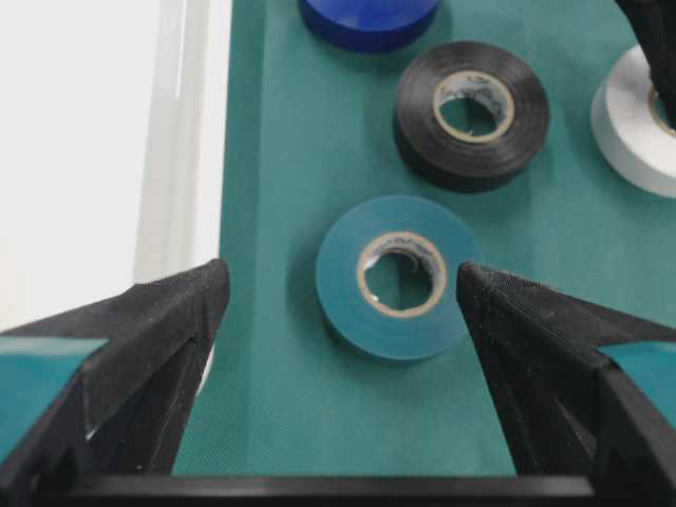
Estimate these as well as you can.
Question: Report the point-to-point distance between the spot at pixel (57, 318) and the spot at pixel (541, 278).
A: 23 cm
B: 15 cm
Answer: A

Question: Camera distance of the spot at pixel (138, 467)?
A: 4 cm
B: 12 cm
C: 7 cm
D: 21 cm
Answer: B

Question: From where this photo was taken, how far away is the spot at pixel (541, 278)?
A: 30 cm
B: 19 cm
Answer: A

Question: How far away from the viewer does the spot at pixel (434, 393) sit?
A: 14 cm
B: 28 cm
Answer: B

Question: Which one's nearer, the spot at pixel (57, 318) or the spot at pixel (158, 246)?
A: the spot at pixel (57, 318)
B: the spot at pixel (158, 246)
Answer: A

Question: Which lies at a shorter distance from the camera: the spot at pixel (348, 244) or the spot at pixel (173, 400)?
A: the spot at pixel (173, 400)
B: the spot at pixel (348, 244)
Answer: A

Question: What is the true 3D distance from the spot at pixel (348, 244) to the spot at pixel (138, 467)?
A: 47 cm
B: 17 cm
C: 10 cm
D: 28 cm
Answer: B

